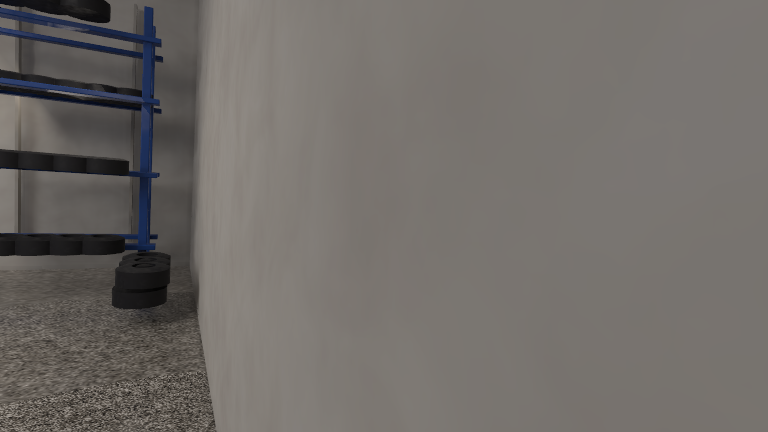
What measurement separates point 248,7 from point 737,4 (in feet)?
5.442

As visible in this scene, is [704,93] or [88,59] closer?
[704,93]

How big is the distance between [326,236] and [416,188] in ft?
0.955

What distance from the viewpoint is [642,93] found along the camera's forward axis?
230mm

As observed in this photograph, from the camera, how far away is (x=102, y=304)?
3.867 meters

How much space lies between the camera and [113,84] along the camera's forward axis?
508.2cm

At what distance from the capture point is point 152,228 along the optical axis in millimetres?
5428

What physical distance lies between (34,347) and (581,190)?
3.781 m

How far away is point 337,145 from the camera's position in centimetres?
65.9

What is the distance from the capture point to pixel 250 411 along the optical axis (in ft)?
4.166

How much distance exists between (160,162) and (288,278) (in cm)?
530.3

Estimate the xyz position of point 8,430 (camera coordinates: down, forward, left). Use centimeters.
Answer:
(103.0, 198.8, 180.4)

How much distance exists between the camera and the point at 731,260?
19.1 cm

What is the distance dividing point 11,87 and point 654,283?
548.4 centimetres

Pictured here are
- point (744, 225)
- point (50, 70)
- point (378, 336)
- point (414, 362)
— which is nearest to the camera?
point (744, 225)

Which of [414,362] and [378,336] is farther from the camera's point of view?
[378,336]

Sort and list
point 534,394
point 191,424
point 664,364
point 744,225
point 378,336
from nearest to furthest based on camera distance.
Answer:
point 744,225, point 664,364, point 534,394, point 378,336, point 191,424

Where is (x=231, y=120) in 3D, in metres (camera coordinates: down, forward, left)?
(-0.442, 1.916, 0.706)

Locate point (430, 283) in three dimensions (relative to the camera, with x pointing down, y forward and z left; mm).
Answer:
(67, 412, -46)

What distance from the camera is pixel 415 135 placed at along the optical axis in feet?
1.463

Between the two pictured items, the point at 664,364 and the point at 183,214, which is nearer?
the point at 664,364

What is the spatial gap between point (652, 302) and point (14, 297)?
5196 mm

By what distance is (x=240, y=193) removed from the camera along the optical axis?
1.592 metres
